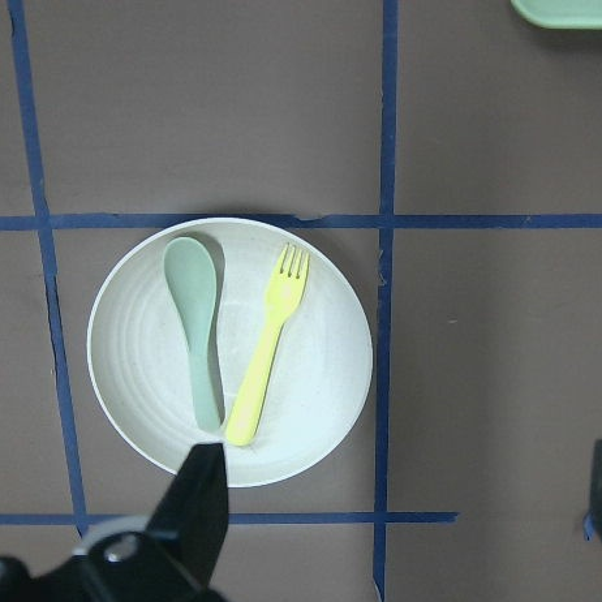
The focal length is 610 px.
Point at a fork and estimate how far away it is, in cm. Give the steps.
Location: (284, 289)
Endpoints: (234, 443), (299, 249)
Size in the image = √((299 − 234)² + (443 − 249)²) = 205 px
Real size ≈ 15.6 cm
Distance = focal length × real size ÷ size in the image = 610 × 15.6 ÷ 205 = 46.4 cm
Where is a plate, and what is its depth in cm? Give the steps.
Location: (137, 358)
Endpoints: (91, 319), (369, 381)
Size in the image = √((369 − 91)² + (381 − 319)²) = 285 px
Real size ≈ 20.2 cm
Distance = focal length × real size ÷ size in the image = 610 × 20.2 ÷ 285 = 43.2 cm
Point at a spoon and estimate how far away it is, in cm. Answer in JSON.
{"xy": [186, 261], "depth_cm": 42.9}
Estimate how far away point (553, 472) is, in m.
0.483
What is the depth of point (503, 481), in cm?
48.5
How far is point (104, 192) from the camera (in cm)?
42.0
